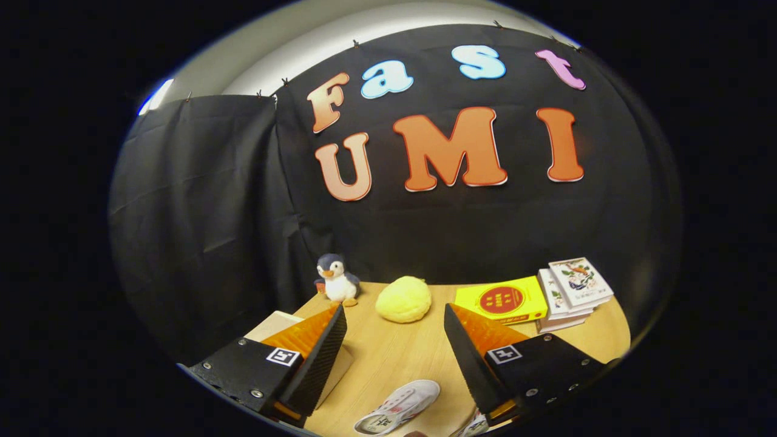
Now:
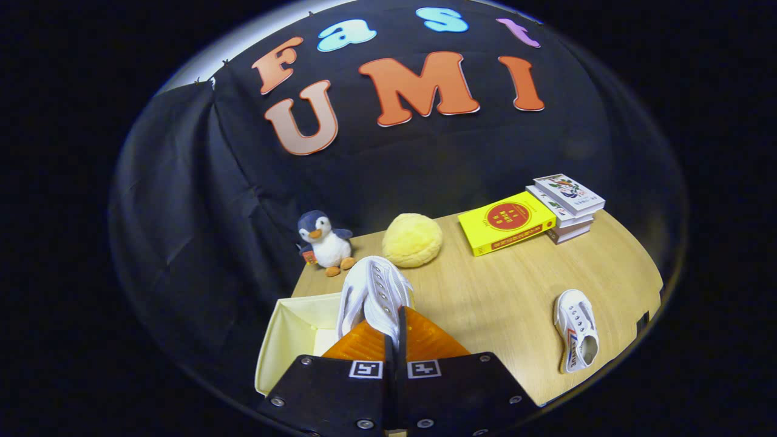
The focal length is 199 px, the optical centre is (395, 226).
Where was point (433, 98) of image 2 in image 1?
[459, 166]
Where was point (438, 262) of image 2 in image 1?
[419, 324]
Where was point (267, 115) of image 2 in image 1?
[317, 154]
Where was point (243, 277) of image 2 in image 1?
[267, 284]
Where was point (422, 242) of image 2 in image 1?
[406, 306]
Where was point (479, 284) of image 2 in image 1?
[437, 355]
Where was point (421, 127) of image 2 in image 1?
[445, 195]
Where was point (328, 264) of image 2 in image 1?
[333, 298]
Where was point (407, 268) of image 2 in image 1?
[391, 321]
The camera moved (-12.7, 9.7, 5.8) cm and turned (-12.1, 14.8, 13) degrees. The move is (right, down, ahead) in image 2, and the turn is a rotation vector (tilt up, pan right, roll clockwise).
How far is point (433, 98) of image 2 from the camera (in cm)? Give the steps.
Same point in image 1: (459, 166)
Lens distortion: too large to triangulate
Depth by eye ~ 51.1 cm
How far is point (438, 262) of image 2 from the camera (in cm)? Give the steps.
Same point in image 1: (419, 324)
Lens distortion: too large to triangulate
Depth by eye ~ 50.1 cm
